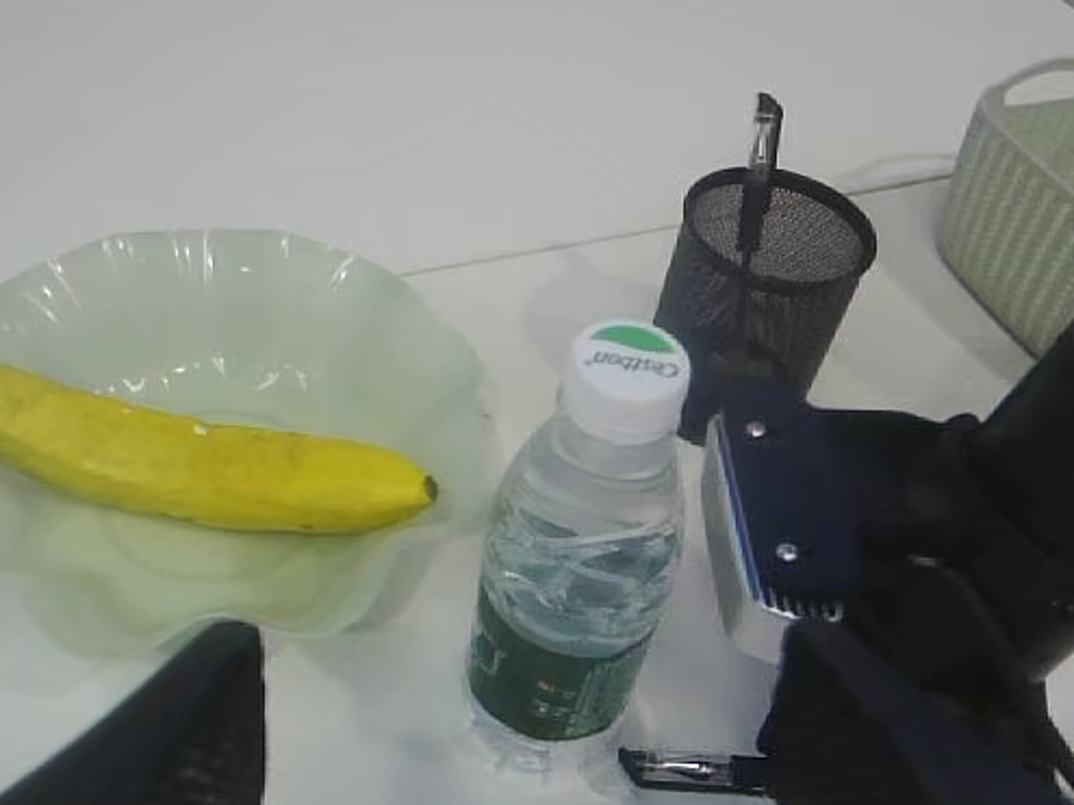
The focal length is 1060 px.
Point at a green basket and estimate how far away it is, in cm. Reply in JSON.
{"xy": [1062, 189], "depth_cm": 52.7}
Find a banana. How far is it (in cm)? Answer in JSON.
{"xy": [224, 476], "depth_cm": 41.3}
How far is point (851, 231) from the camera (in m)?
0.467
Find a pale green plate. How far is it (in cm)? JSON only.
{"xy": [220, 324], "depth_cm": 48.8}
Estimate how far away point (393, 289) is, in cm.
47.5
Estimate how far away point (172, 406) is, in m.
0.475
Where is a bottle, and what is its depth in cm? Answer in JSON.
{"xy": [580, 552], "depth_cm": 29.6}
